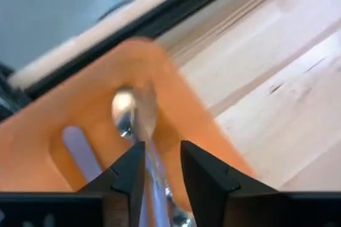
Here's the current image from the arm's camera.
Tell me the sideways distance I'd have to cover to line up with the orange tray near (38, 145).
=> Left: 3.9 inches.
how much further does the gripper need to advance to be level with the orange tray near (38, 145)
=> 2.0 inches.
